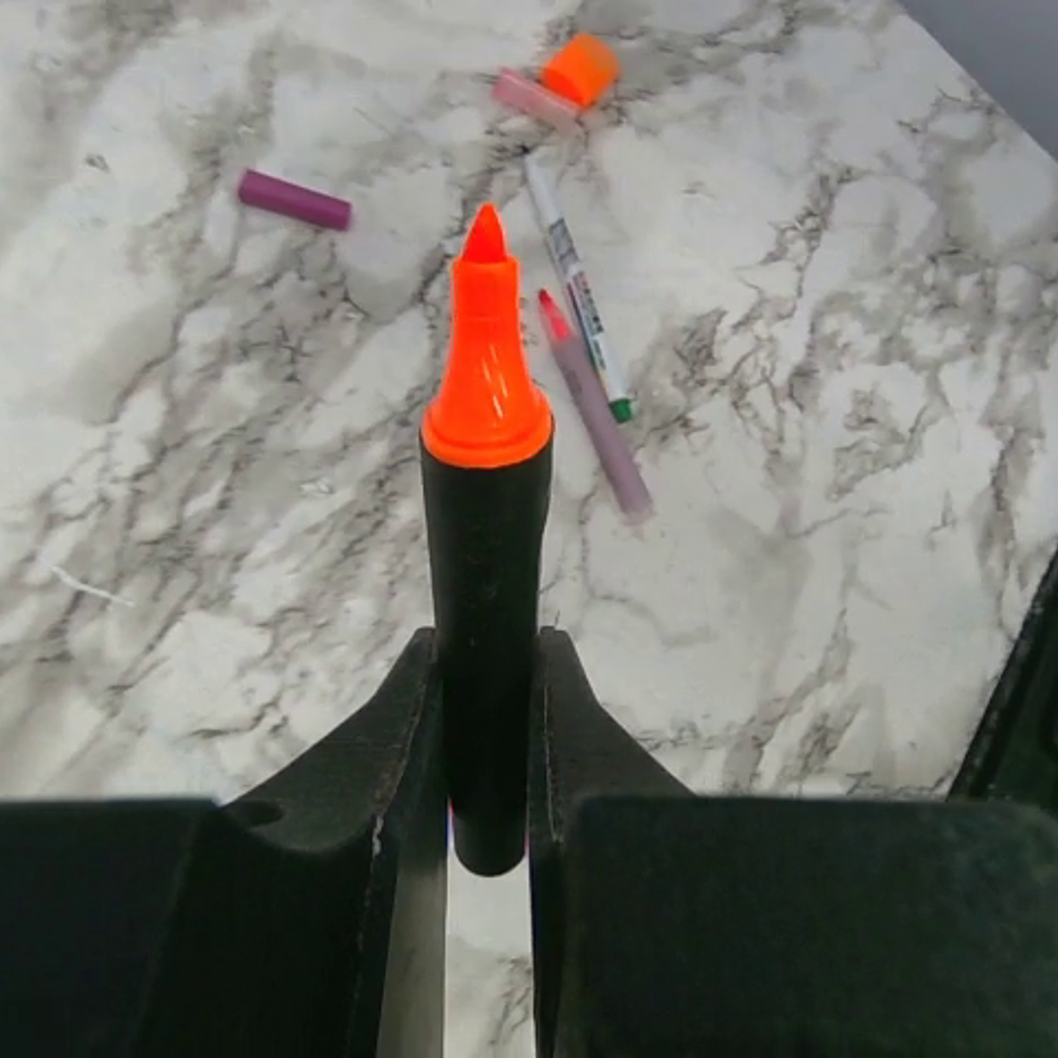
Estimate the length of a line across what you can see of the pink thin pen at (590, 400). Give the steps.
Real size ≈ 10.6 cm
Edges: (542, 289), (643, 519)
Apparent size = √((643 − 542)² + (519 − 289)²) = 251 px
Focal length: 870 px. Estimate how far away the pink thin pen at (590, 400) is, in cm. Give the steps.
Depth = focal length × real size ÷ apparent size = 870 × 10.6 ÷ 251 = 36.7 cm
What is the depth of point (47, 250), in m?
0.30
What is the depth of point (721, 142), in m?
0.44
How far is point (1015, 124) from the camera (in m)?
0.54
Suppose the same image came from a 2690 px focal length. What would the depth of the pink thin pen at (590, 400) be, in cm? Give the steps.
Depth = focal length × real size ÷ apparent size = 2690 × 10.6 ÷ 251 = 113.6 cm
